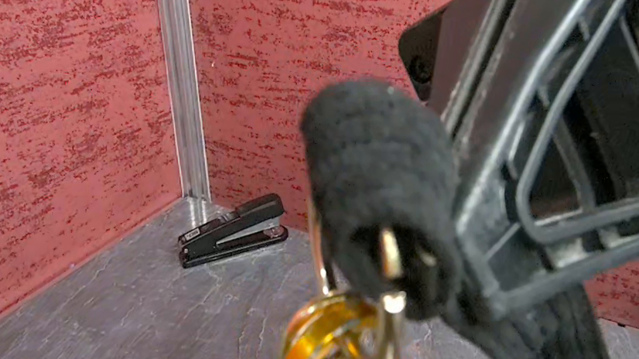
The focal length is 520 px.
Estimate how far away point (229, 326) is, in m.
0.60
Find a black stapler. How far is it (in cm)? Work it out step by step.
Location: (231, 229)
Opposite edges: (179, 250), (281, 216)
Size in the image = √((281 − 179)² + (250 − 216)²) = 108 px
True size ≈ 14.5 cm
Distance = focal length × true size / size in the image = 520 × 14.5 / 108 = 69.8 cm
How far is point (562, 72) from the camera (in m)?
0.09
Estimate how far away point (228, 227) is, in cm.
70.8
